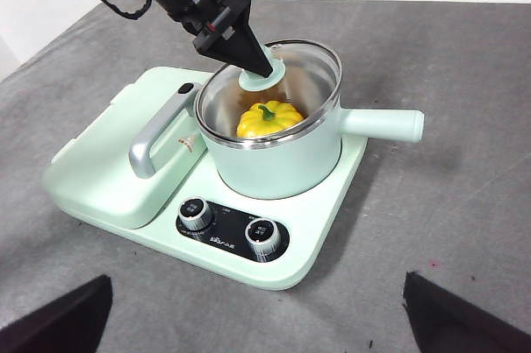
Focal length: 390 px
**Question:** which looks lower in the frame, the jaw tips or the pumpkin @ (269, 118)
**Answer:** the jaw tips

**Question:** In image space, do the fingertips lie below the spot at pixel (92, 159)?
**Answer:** yes

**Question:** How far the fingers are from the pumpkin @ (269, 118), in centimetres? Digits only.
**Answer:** 33.8

